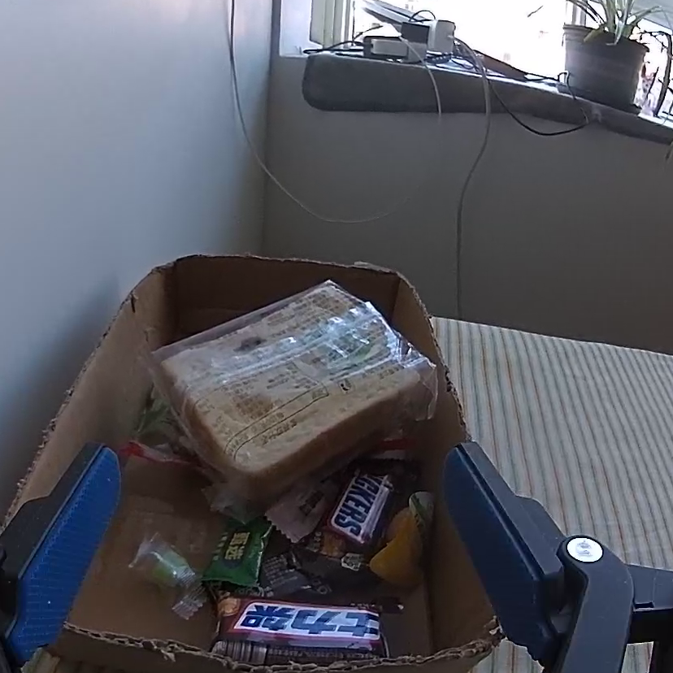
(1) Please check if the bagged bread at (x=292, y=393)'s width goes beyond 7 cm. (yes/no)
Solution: yes
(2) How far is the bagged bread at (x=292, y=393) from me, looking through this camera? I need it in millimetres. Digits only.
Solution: 219
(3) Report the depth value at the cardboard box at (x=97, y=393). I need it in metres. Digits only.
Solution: 0.23
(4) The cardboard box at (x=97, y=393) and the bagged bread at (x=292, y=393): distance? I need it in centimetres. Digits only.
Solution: 9
